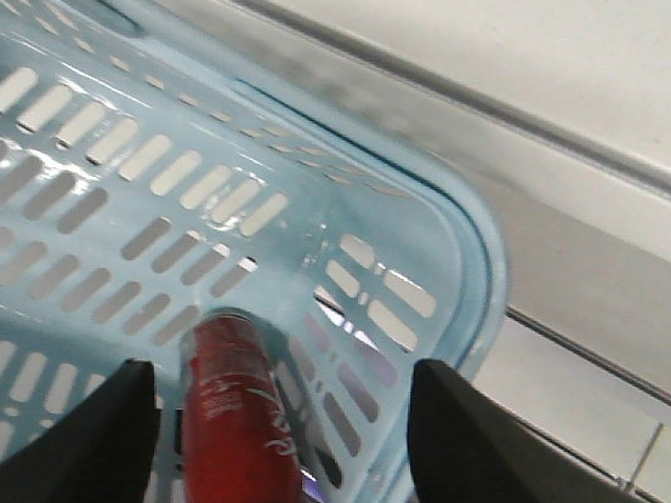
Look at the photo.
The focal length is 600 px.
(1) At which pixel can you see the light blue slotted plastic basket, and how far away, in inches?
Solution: 445,224, 8 inches
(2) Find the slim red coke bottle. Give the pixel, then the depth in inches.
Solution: 239,450, 10 inches
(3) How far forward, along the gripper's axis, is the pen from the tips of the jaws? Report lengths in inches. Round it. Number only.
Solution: Pen not found
